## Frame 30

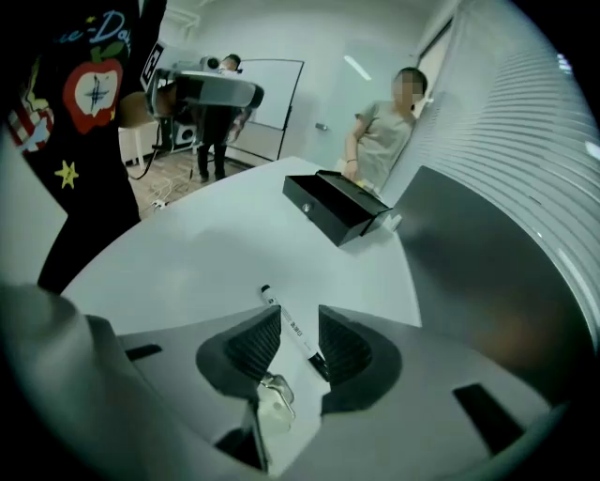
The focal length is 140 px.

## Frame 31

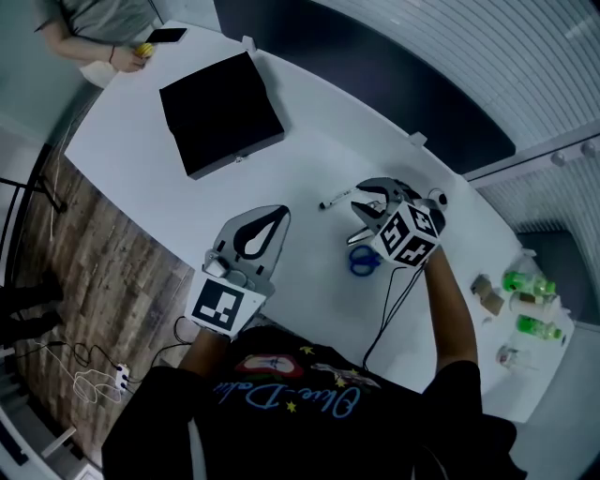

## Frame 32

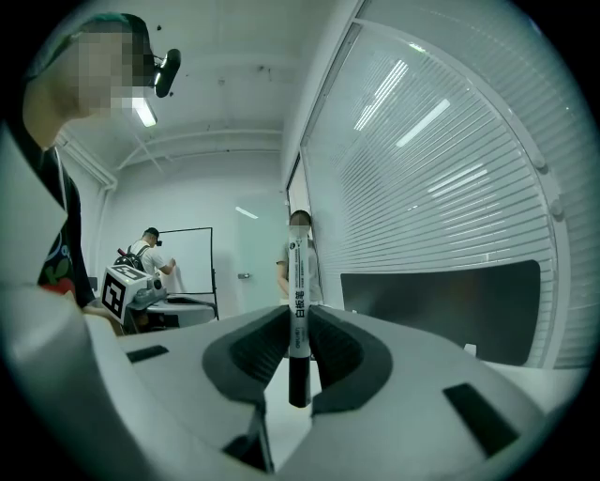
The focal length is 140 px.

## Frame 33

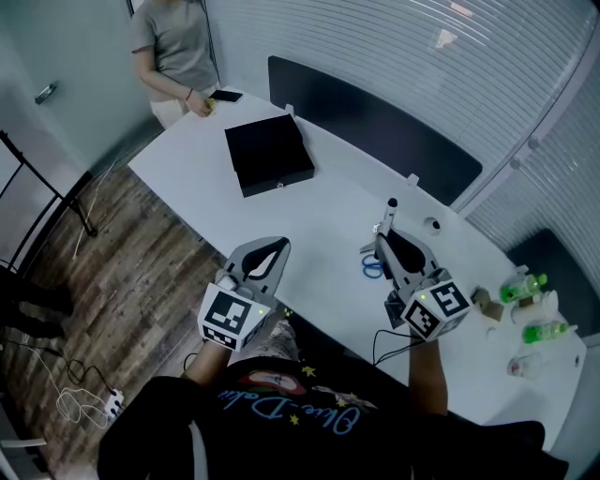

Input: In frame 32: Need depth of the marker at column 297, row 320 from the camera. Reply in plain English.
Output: The marker at column 297, row 320 sits about 10.4 centimetres away.
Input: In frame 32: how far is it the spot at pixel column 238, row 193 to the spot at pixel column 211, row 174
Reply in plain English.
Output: roughly 72.0 centimetres
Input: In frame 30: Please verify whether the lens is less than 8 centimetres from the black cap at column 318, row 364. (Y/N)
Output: N
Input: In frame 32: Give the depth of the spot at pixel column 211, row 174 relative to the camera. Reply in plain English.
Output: The camera is 223.1 centimetres from the spot at pixel column 211, row 174.
